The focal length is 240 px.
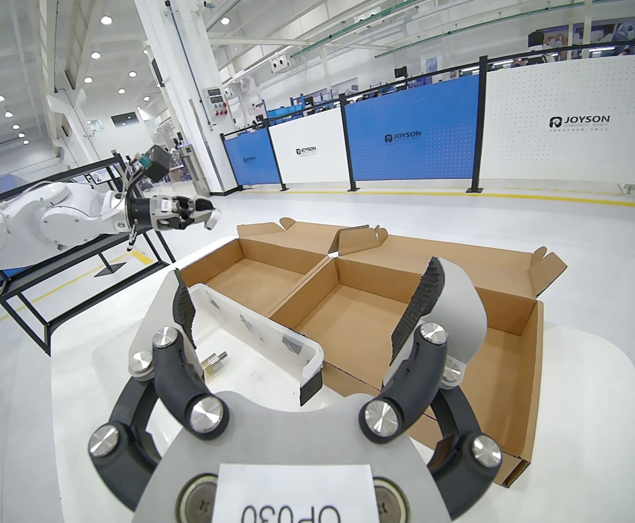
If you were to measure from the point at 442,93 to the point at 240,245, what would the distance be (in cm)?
251.2

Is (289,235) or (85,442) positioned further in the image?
(289,235)

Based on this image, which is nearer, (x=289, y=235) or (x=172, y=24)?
(x=289, y=235)

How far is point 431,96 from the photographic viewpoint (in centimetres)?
221.7

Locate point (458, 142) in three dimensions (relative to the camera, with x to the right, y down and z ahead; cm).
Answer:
(150.2, -106.6, 232.4)

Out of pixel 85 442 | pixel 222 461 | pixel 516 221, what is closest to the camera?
pixel 222 461

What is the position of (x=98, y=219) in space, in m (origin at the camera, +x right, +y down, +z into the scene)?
(-0.366, -0.051, 0.409)

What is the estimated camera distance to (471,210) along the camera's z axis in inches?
81.40

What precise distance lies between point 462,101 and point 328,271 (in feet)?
8.35

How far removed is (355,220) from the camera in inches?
94.74

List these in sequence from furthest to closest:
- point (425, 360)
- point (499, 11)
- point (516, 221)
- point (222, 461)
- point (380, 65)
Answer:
point (380, 65)
point (499, 11)
point (516, 221)
point (425, 360)
point (222, 461)

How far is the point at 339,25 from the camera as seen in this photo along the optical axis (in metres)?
4.58

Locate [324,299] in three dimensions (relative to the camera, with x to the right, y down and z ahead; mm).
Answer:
(31, 102, 482)

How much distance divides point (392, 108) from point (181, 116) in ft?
10.88

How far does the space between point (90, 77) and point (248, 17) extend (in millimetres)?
3286

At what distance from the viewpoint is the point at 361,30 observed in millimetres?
4462

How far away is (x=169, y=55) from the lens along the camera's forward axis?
128.05 inches

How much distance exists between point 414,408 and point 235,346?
1.380 ft

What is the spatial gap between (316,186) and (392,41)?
3.37 meters

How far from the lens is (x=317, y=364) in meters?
0.26

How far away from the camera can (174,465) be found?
0.161 feet

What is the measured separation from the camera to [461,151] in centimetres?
234.4

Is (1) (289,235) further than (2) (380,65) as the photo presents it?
No
